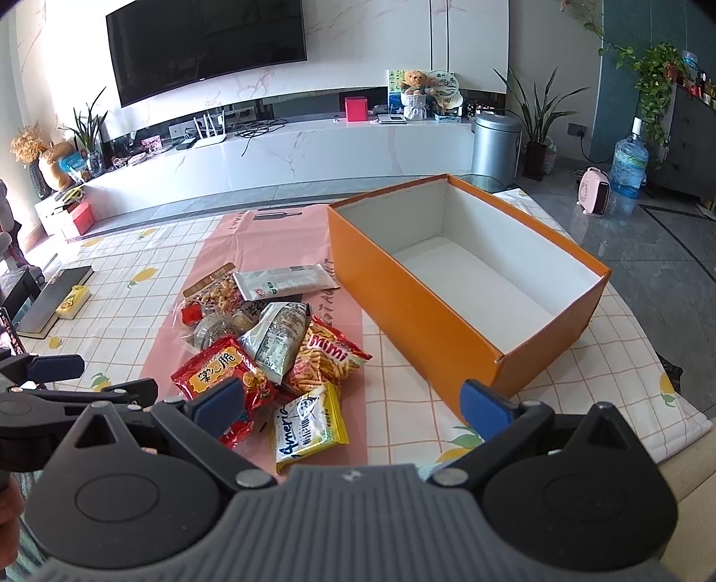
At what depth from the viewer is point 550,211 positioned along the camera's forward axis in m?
1.485

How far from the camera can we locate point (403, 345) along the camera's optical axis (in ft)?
1.222

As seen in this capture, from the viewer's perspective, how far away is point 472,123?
5.028ft

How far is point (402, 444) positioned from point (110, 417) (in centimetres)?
28.1

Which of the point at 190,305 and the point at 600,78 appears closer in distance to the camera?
the point at 190,305

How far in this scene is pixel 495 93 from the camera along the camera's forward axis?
165.2cm

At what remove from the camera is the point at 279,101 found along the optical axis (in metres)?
1.730

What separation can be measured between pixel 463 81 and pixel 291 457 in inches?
82.81

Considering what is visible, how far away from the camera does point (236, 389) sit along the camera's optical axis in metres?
0.121

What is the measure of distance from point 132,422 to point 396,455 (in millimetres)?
268

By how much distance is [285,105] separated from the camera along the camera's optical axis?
5.733 ft

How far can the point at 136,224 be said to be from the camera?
1.667m

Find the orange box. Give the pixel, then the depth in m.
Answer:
[416,314], 0.319 m

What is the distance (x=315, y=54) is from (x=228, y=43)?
502mm

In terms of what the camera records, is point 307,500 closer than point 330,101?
Yes

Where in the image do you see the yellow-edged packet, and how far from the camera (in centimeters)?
[309,421], 28.8 centimeters

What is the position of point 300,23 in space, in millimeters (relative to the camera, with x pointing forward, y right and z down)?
(1296, -287, -1460)

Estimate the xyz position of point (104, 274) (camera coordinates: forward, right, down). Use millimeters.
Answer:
(561, -527, -57)

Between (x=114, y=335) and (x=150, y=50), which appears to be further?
(x=150, y=50)
